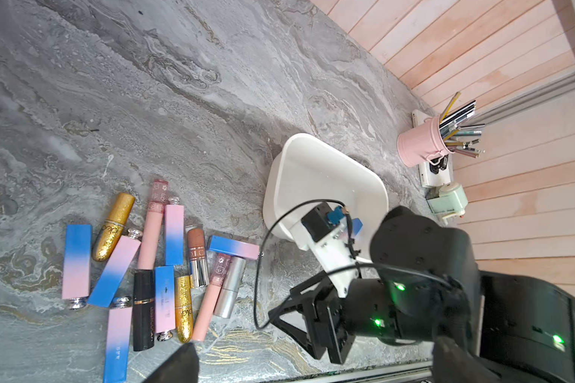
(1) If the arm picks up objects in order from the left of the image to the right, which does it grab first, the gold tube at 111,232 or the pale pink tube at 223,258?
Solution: The gold tube.
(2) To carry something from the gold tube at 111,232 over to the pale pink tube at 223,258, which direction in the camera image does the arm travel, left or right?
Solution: Right.
